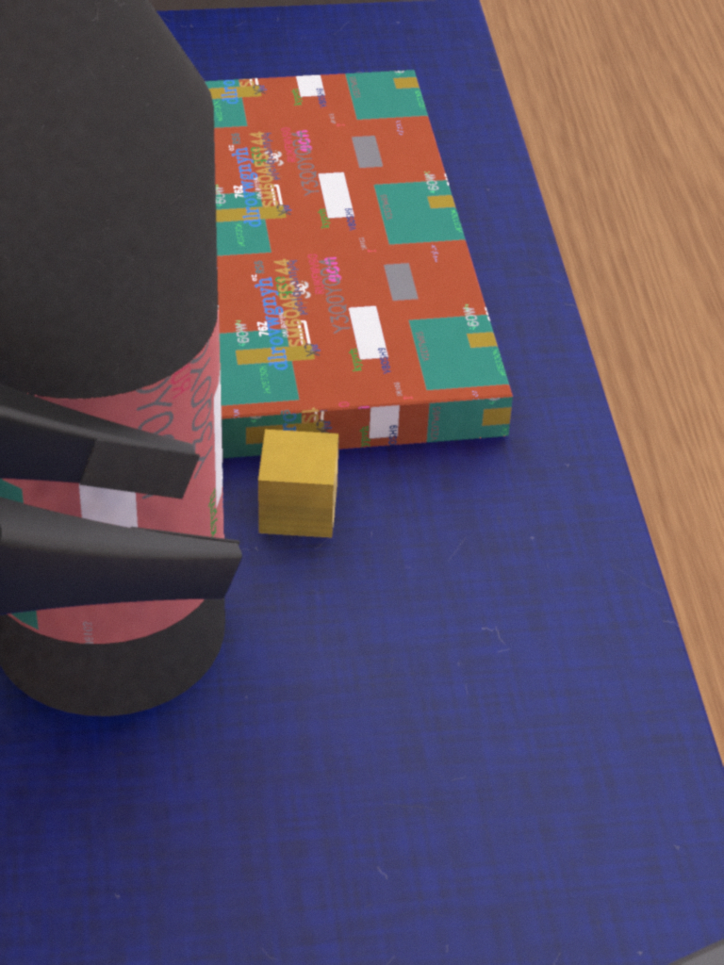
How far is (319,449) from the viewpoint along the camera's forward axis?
0.806 m

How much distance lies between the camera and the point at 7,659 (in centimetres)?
74.7

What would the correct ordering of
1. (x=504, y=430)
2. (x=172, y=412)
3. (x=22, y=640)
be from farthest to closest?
(x=504, y=430), (x=22, y=640), (x=172, y=412)

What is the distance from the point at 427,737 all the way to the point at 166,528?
130mm

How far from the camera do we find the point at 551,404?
2.867 feet

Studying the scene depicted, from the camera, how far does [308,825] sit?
2.333 ft

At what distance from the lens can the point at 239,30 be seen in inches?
42.54

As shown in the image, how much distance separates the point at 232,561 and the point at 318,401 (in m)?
0.259

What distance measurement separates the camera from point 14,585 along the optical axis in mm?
546

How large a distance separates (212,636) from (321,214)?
253 mm

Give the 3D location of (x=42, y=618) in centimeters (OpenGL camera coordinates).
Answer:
(-11.1, -4.8, -71.1)

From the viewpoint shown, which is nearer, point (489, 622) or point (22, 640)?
point (22, 640)

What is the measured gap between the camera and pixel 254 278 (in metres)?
0.892

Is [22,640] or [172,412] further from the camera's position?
[22,640]

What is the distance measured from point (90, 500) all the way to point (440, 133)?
0.416m

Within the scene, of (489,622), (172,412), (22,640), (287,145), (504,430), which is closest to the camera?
(172,412)

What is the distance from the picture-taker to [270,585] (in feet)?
2.600

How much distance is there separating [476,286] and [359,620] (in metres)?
0.186

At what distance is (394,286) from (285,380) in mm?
79

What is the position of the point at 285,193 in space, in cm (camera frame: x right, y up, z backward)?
(-3.5, 13.3, -93.7)

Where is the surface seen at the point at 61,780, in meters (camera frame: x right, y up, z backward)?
(-0.106, -0.106, -0.721)

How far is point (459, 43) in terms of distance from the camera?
3.537 feet
